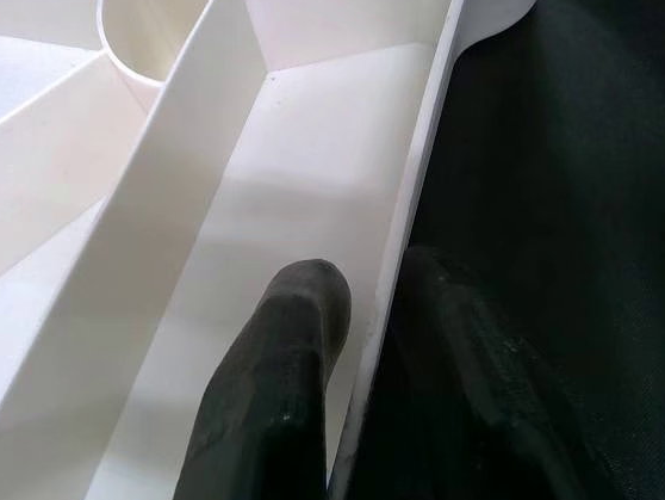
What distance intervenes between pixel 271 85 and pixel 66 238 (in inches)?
3.58

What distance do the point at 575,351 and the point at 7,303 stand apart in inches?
6.69

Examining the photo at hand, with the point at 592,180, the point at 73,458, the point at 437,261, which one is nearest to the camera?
the point at 437,261

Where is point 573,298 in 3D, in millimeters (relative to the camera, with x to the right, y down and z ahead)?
(62, 13, 125)

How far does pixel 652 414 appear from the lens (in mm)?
111

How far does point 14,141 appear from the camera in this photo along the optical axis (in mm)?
141

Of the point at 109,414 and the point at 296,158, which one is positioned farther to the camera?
the point at 296,158

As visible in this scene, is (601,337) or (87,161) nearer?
(601,337)

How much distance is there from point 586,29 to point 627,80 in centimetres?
2.4

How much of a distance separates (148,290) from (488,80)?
127 mm

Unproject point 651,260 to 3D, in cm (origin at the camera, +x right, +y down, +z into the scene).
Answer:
(8.3, 0.3, 12.6)

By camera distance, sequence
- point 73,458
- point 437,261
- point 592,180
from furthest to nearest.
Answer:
1. point 592,180
2. point 73,458
3. point 437,261

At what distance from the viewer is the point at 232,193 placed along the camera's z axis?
15.9 centimetres

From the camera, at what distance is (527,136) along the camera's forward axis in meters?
0.147

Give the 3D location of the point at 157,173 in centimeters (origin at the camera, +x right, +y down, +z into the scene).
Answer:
(-4.8, -2.1, 13.0)

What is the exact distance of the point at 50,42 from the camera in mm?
199

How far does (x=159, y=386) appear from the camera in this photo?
13.3 cm

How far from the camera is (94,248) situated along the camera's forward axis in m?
0.111

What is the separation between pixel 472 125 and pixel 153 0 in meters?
0.118

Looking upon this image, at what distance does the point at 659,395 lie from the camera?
0.370 feet

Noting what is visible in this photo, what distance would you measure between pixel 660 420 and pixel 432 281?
7.6 centimetres

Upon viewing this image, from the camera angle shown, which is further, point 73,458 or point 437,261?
point 73,458

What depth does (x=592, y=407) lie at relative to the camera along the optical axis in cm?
11.4
